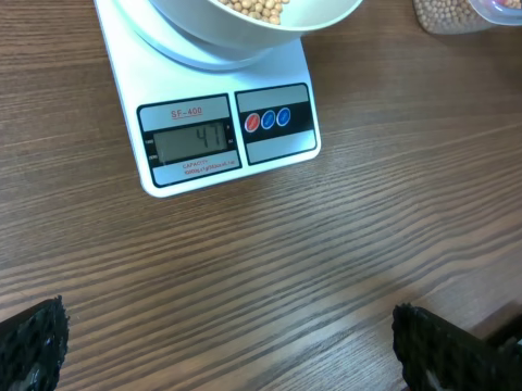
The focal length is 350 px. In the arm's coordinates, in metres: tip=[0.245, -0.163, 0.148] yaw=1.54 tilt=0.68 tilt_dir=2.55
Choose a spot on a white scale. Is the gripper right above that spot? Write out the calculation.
White scale: pixel (220, 103)
Going straight down, the gripper lands at: (144, 268)
Gap right in the image ≈ 0.045 m
Gap up in the image ≈ 0.117 m
Image right, in the arm's axes = (cos(yaw), sin(yaw)) = (cos(1.54), sin(1.54)) = (0.031, 1.000)
Image up, in the arm's axes = (-sin(yaw), cos(yaw)) = (-1.000, 0.031)
Move = gap right × image right + gap up × image up = 0.045 × (0.031, 1.000) + 0.117 × (-1.000, 0.031) = (-0.116, 0.049) m
New position = tip + move = (0.245, -0.163) + (-0.116, 0.049) = (0.129, -0.114) m
Distance to move = √((-0.116)² + 0.049²) = 0.126 m
Lined up (within 0.02 m)? 0.126 ≥ 0.02, so no
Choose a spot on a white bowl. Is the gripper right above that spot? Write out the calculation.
White bowl: pixel (202, 16)
Going straight down, the gripper lands at: (144, 268)
Gap right in the image ≈ 0.012 m
Gap up in the image ≈ 0.137 m
Image right, in the arm's axes = (cos(yaw), sin(yaw)) = (cos(1.54), sin(1.54)) = (0.031, 1.000)
Image up, in the arm's axes = (-sin(yaw), cos(yaw)) = (-1.000, 0.031)
Move = gap right × image right + gap up × image up = 0.012 × (0.031, 1.000) + 0.137 × (-1.000, 0.031) = (-0.137, 0.016) m
New position = tip + move = (0.245, -0.163) + (-0.137, 0.016) = (0.108, -0.147) m
Distance to move = √((-0.137)² + 0.016²) = 0.138 m
Lined up (within 0.02 m)? 0.138 ≥ 0.02, so no
